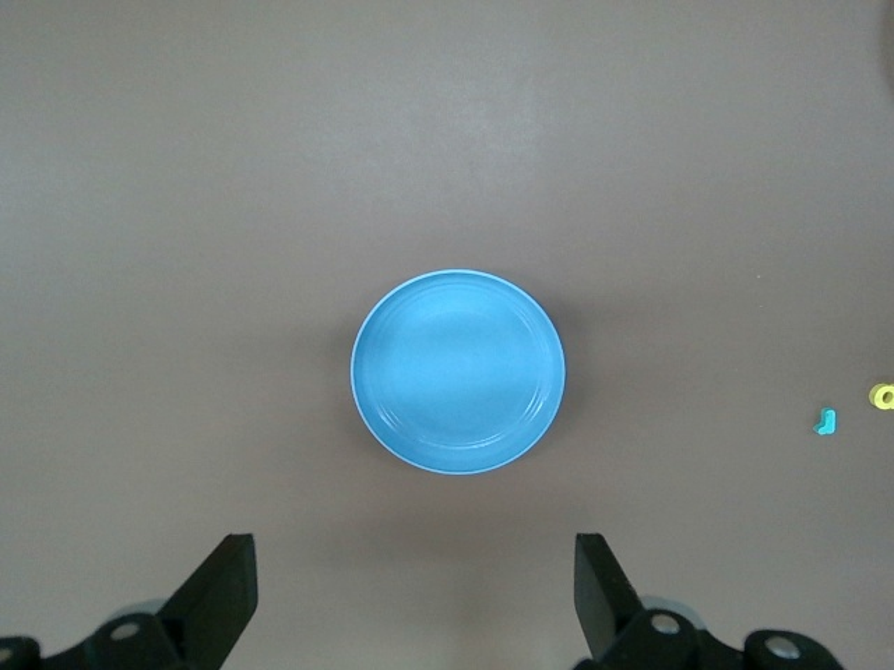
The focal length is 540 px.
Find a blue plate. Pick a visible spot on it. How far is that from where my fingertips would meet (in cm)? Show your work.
Where the fingertips would meet: pixel (417, 545), depth ≈ 16.4 cm
Blue plate: pixel (457, 362), depth ≈ 51.6 cm
Forward = object depth - fingertip depth = 51.6 - 16.4 = 35.2 cm
Right of the fingertips ≈ 1.6 cm
Down from the fingertips ≈ -4.2 cm
Distance = √(forward² + right² + down²) = √(35.2² + 1.6² + (-4.2)²) = 35.5 cm
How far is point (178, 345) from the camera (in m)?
0.522
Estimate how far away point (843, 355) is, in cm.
51.2
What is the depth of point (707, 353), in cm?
51.4
